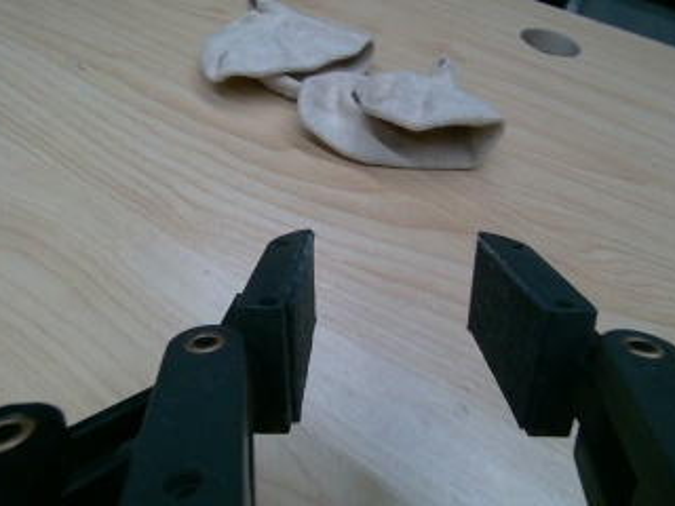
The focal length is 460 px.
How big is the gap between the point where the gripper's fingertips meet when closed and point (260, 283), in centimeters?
4.0

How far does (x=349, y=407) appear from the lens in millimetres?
147

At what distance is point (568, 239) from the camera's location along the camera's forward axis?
0.21 m

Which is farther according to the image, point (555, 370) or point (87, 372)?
point (87, 372)

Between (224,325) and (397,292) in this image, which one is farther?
(397,292)

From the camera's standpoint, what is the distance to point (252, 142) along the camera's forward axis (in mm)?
232

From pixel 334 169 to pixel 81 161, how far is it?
11.5 cm

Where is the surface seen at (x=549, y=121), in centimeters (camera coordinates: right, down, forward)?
(13.2, -8.2, 28.0)

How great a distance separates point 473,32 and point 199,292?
12.03 inches

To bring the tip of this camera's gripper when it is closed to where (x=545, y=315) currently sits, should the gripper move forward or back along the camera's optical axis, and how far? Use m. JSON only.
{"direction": "back", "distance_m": 0.040}

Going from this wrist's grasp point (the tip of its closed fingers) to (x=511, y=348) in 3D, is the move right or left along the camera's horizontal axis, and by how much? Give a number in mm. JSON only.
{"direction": "right", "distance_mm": 19}

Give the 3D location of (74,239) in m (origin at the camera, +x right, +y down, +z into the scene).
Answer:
(-0.102, -0.005, 0.181)

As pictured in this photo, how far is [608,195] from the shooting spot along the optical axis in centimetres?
23.6

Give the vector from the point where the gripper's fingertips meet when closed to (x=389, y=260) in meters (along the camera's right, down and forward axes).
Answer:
(0.008, -0.005, 0.078)

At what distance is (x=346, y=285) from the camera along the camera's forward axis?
179 mm

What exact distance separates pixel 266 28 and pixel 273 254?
222mm

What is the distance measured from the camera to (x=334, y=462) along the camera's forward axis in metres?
0.14

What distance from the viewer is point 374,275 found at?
0.18 m

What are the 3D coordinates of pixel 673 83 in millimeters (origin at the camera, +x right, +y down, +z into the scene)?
(259, -131, 340)

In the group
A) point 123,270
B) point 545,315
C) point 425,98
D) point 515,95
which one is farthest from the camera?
point 515,95

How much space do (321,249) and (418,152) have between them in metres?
0.08

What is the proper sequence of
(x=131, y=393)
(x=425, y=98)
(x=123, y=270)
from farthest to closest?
(x=425, y=98), (x=123, y=270), (x=131, y=393)

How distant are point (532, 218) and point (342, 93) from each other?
117mm

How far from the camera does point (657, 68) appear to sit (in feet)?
1.16

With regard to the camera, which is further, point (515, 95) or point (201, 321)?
point (515, 95)

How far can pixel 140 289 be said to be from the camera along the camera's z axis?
169mm

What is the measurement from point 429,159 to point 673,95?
232 mm
